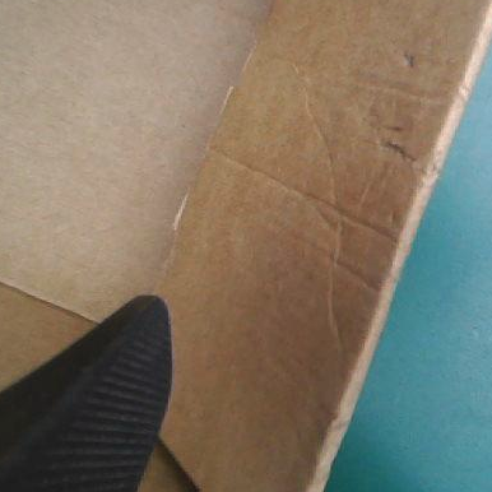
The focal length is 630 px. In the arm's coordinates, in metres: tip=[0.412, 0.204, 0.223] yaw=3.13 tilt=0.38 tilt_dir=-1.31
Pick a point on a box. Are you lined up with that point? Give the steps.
Box: pixel (198, 102)
Where the gripper would land: (349, 328)
Offset right in the picture ≈ -0.072 m
Offset up in the picture ≈ 0.062 m
Picture right, in the arm's axes = (cos(yaw), sin(yaw)) = (cos(3.13), sin(3.13)) = (-1.000, 0.012)
Picture up, in the arm's axes = (-sin(yaw), cos(yaw)) = (-0.012, -1.000)
Move = offset right × picture right + offset up × picture up = -0.072 × (-1.000, 0.012) + 0.062 × (-0.012, -1.000) = (0.071, -0.063) m
New position = tip + move = (0.412, 0.204) + (0.071, -0.063) = (0.483, 0.141) m
Distance to move = √(0.071² + (-0.063)²) = 0.095 m
Lined up (within 0.02 m)? 0.095 ≥ 0.02, so no
